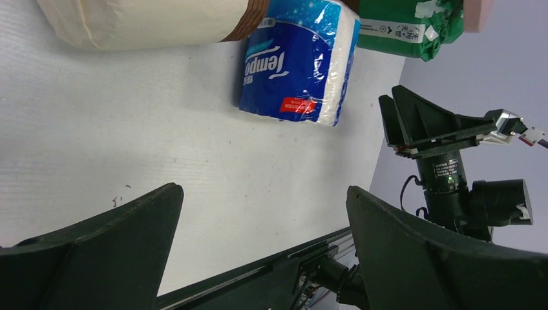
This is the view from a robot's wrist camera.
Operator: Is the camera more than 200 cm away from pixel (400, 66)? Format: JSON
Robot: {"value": false}
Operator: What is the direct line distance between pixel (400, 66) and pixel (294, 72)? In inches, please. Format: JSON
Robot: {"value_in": 26.0}
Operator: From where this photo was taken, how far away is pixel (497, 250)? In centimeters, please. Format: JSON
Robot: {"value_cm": 6.5}
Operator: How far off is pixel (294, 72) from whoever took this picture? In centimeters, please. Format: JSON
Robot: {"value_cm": 24.9}
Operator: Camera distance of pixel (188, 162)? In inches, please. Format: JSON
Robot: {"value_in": 11.0}
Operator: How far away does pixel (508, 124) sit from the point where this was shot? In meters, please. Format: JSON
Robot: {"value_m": 0.366}
